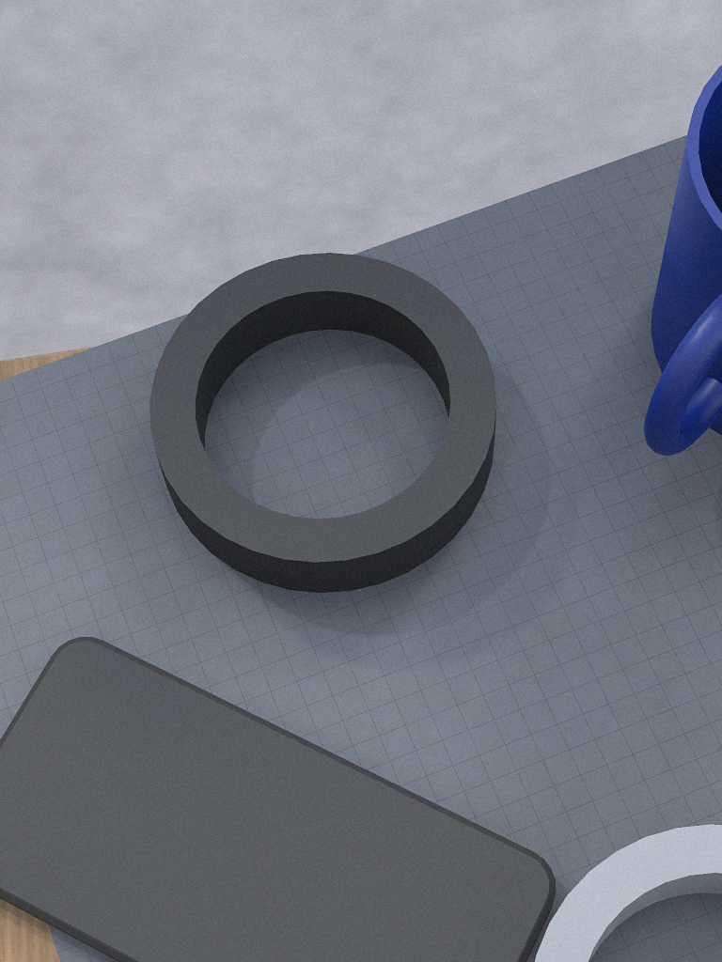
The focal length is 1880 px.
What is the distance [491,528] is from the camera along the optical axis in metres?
0.565

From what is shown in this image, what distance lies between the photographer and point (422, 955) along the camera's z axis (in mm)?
504

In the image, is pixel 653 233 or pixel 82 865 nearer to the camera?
pixel 82 865

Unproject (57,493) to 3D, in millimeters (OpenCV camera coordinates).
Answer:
(-93, 4, 576)

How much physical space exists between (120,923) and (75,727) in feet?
0.190

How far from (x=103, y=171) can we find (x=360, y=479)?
51.4 centimetres

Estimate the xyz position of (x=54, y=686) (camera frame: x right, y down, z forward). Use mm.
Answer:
(-88, 59, 541)

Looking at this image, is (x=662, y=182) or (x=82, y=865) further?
(x=662, y=182)

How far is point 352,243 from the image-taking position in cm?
114.2

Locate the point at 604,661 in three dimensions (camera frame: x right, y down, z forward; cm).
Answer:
(7.1, 5.3, 54.6)

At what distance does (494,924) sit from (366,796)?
1.97 inches

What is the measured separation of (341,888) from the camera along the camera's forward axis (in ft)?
1.683

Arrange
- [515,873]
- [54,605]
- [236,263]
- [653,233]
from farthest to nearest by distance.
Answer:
[236,263] > [653,233] > [54,605] > [515,873]

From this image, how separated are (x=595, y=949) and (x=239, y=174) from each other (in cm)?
64.5

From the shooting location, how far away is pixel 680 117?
1073mm

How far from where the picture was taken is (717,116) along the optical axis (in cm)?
53.0

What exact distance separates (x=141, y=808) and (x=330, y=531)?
3.72 inches

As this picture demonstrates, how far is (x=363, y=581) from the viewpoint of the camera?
0.554 metres

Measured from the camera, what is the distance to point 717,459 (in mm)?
571

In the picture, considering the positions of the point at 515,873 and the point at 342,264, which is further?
the point at 342,264

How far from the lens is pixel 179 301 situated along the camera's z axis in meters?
1.172

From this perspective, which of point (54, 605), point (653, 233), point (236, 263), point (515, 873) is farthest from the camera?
point (236, 263)

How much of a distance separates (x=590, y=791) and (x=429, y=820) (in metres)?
0.047
